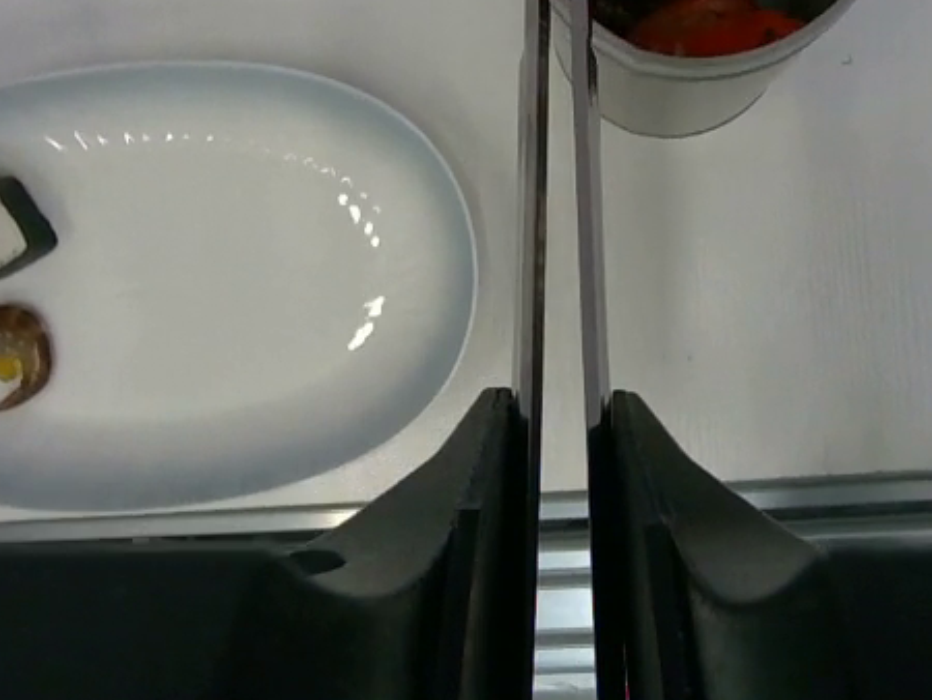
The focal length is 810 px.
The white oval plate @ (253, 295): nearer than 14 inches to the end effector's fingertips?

yep

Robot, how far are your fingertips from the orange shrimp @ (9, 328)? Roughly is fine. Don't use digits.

fourteen inches

